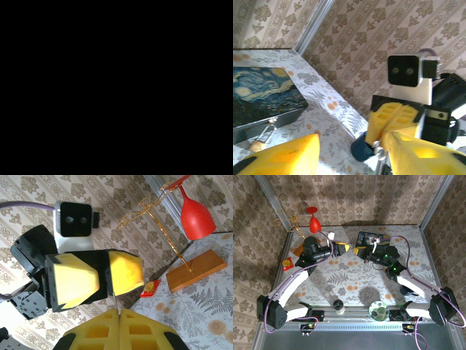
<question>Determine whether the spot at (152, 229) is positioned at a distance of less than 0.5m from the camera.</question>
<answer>no</answer>
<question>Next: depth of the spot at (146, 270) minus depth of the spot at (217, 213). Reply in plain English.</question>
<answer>Looks like 0.183m.</answer>
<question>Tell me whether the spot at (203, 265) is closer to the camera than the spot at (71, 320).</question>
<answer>yes</answer>
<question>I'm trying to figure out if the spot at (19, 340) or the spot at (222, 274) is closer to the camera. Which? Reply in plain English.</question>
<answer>The spot at (222, 274) is closest.</answer>
